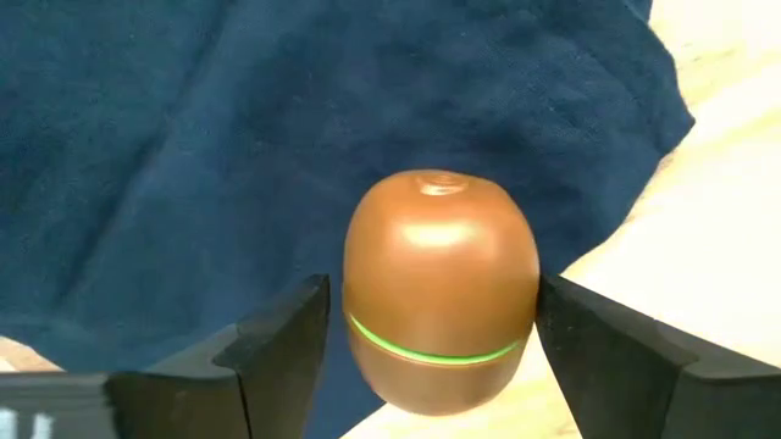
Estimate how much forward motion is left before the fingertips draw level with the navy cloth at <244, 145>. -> 0.7 inches
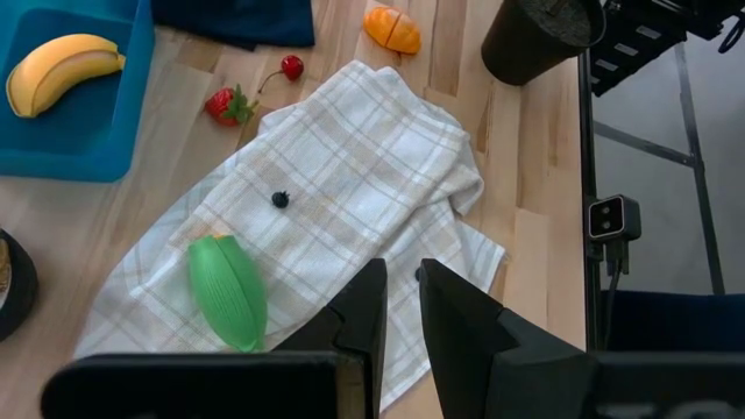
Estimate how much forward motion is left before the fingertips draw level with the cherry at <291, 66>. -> 12.5 inches
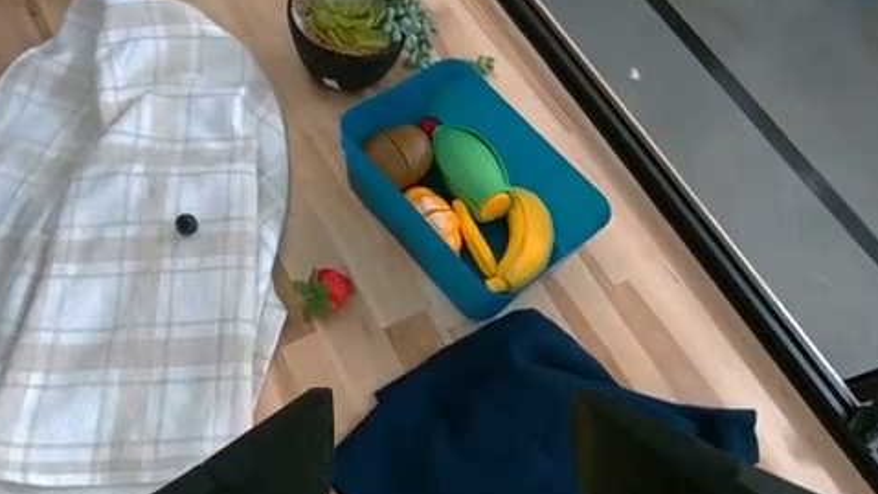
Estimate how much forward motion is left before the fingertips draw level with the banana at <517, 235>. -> 14.1 inches
